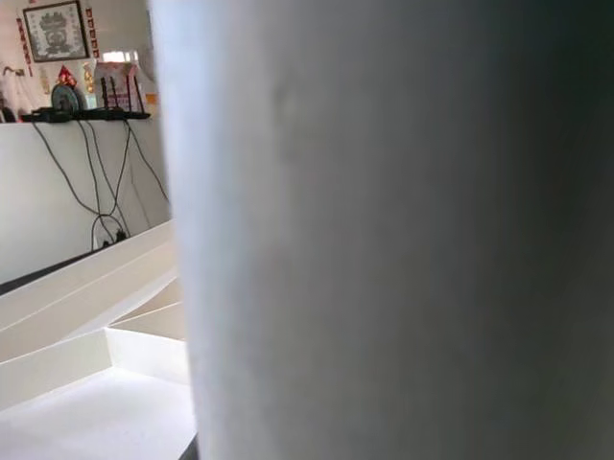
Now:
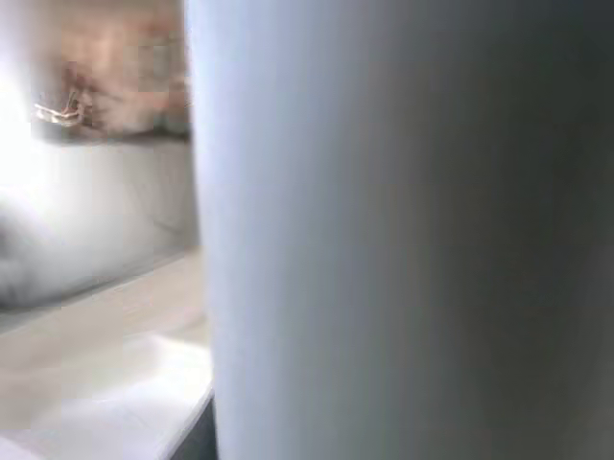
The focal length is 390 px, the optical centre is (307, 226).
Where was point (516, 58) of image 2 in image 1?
out of view
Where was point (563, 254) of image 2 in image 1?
out of view
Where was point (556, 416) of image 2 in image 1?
out of view
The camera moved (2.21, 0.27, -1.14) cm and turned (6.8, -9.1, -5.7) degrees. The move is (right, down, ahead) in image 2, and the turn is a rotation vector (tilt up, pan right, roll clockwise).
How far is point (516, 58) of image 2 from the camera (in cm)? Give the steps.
Same point in image 1: out of view, so can't triangulate
Estimated depth ≈ 5.5 cm
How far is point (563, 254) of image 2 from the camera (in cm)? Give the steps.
Same point in image 1: out of view, so can't triangulate
Estimated depth ≈ 6.5 cm
